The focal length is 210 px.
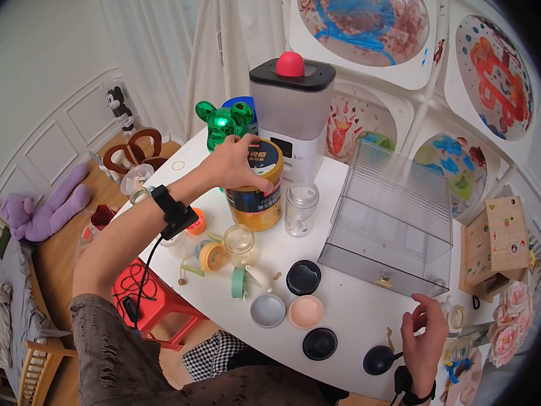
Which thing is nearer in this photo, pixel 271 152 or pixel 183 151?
pixel 271 152

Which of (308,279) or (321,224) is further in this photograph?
(321,224)

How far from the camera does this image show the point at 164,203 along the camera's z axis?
0.248 meters

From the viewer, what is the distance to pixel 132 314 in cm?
59.0

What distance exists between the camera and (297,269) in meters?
0.444

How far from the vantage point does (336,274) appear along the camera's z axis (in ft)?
1.489

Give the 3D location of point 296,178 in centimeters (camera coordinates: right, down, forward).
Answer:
(7.0, -6.6, 55.4)

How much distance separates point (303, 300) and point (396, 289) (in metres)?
0.221

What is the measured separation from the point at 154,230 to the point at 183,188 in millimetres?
73

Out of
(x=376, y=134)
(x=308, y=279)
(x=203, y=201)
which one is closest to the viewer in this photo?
(x=308, y=279)

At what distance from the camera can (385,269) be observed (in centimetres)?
38.5

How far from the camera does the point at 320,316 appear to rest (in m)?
0.390

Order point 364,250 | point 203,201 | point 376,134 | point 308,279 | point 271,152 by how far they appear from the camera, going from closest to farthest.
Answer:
1. point 271,152
2. point 308,279
3. point 364,250
4. point 203,201
5. point 376,134

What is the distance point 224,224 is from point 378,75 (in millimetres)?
625

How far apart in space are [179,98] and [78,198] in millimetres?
1346

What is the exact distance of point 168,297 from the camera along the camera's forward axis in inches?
26.17

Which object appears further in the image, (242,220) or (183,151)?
(183,151)

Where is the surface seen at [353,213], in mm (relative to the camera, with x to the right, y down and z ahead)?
(229, 30, 537)

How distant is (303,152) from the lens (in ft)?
1.664

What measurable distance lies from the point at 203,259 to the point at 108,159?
44.07 inches

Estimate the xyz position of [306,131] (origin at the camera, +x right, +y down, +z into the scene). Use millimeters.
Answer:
(89, -173, 479)

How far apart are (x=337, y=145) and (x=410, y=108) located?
0.343 m

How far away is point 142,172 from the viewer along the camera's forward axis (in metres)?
0.976
